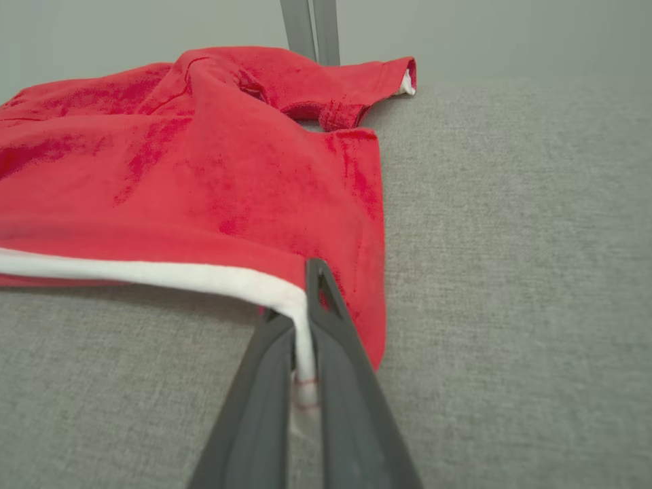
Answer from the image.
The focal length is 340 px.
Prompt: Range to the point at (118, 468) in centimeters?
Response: 9.9

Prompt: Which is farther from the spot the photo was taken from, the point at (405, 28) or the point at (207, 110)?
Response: point at (405, 28)

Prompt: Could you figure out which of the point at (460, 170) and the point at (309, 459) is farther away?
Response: point at (460, 170)

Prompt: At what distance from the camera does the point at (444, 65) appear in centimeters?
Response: 48.7

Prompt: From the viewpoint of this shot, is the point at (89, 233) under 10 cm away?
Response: No.

